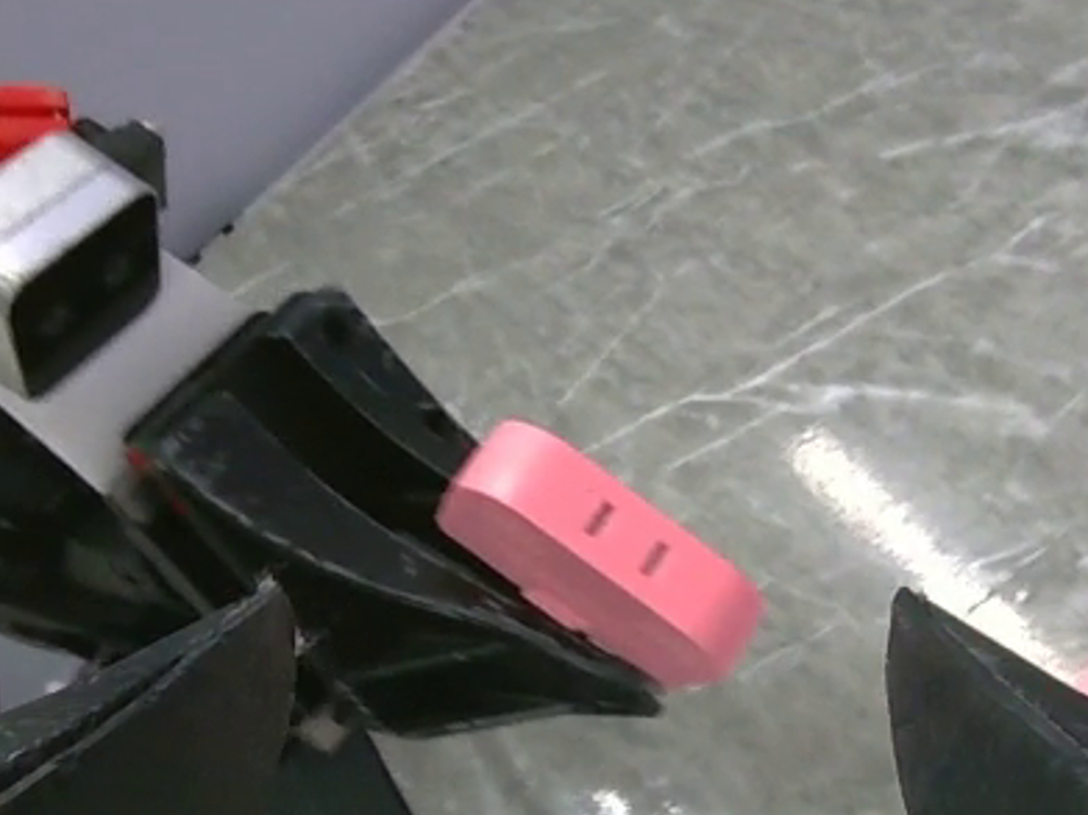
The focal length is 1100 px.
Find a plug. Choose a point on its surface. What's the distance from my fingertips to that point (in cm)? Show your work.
Where the fingertips would meet: pixel (582, 623), depth ≈ 14.9 cm
Plug: pixel (602, 549), depth ≈ 20.0 cm
Ahead = object depth - fingertip depth = 20.0 - 14.9 = 5.1 cm
Right of the fingertips ≈ 0.2 cm
Down from the fingertips ≈ -0.7 cm
Straight-line distance = √(ahead² + right² + down²) = √(5.1² + 0.2² + (-0.7)²) = 5.2 cm
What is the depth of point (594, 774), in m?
0.459
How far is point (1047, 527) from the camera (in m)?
0.425
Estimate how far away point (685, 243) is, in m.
0.553
